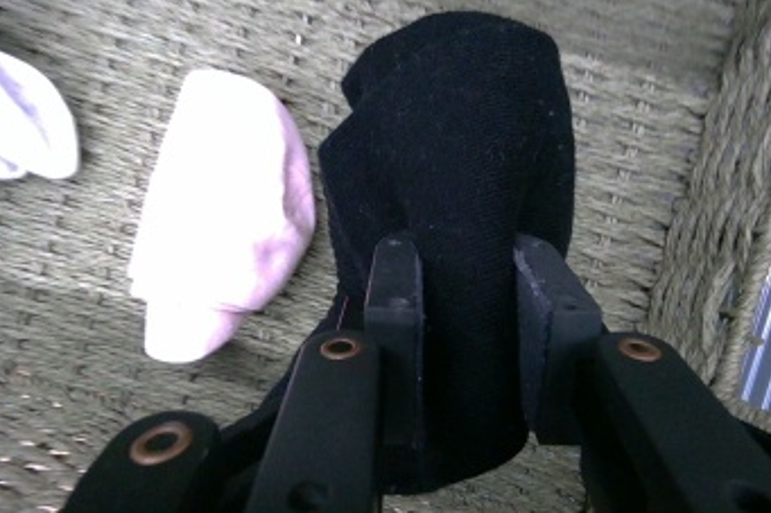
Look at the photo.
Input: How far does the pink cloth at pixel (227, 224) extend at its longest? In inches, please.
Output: 4.0 inches.
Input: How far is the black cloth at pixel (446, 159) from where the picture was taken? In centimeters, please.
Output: 9.4 centimeters.
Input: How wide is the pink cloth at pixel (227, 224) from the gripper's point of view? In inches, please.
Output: 2.3 inches.
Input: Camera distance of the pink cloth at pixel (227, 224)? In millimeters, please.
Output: 172 millimeters.
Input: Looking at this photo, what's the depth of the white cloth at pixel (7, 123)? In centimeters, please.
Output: 18.4 centimeters.
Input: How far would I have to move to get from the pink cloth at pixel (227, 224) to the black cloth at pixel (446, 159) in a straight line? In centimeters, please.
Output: 10.7 centimeters.
